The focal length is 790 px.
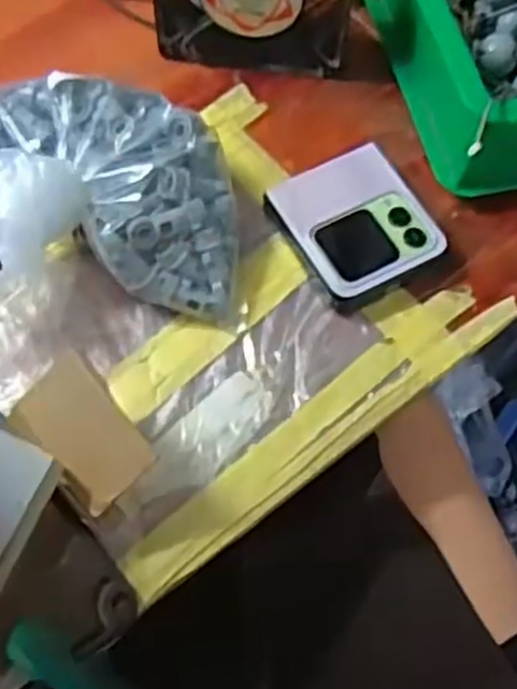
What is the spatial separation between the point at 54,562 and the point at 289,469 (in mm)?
129

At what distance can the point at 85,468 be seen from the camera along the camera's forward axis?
0.379 m

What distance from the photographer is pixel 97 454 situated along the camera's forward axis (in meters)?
0.378

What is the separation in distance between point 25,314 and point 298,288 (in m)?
0.159

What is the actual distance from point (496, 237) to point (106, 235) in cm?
23.8

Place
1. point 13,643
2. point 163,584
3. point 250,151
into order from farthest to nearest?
point 250,151 > point 163,584 > point 13,643

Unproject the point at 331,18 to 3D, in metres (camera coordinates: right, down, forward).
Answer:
(0.047, -0.209, 0.515)

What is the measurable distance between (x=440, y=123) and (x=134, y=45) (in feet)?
0.711

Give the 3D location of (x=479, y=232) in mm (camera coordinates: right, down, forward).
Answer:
(137, -69, 492)

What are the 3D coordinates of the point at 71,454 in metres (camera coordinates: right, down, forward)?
(-0.091, 0.053, 0.383)

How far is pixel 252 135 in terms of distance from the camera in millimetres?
523

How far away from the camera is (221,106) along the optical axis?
1.735 feet

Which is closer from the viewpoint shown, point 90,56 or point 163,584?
point 163,584

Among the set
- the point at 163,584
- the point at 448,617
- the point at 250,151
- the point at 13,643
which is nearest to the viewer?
the point at 13,643

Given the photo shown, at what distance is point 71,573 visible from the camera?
0.357 meters

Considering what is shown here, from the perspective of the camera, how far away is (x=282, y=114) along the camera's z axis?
0.530 m

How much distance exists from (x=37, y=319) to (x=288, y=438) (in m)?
0.158

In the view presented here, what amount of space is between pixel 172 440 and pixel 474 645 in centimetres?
20.5

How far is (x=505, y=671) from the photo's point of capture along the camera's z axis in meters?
0.432

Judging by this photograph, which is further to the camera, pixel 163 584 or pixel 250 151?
pixel 250 151

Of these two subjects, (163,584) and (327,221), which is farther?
(327,221)

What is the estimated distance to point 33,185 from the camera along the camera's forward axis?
1.357 ft

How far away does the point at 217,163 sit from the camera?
46.0 cm
